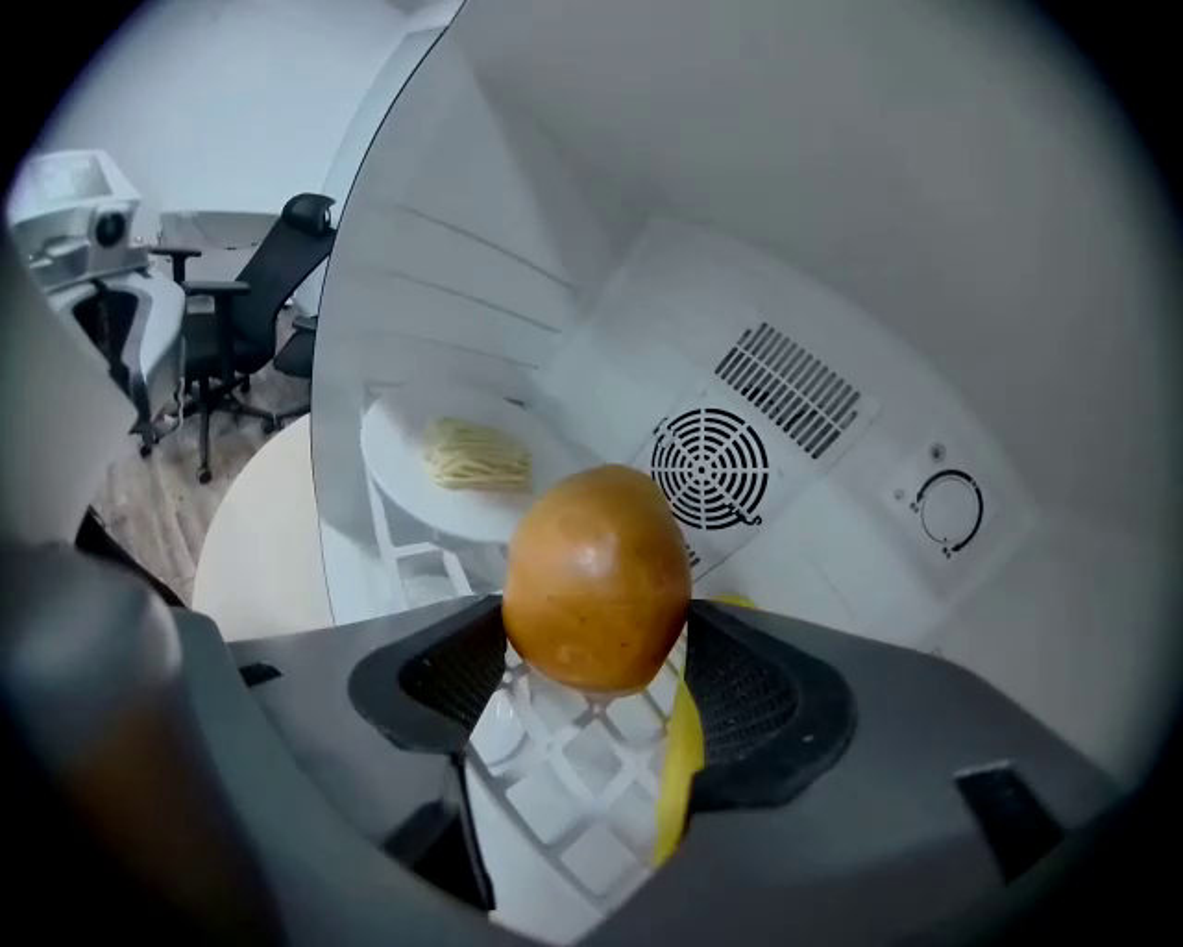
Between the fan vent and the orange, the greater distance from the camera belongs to the fan vent.
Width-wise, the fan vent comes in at 78 millimeters.
